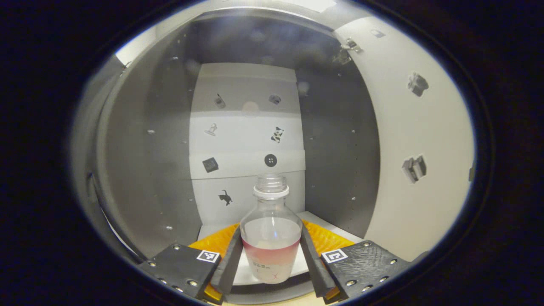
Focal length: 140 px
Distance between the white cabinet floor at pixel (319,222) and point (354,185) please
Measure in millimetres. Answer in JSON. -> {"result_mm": 187}
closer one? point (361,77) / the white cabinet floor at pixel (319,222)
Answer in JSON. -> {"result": "point (361,77)"}
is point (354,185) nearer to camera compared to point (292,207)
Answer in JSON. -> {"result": true}
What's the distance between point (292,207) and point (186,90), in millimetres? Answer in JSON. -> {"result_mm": 540}
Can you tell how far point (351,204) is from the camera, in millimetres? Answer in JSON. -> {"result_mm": 270}
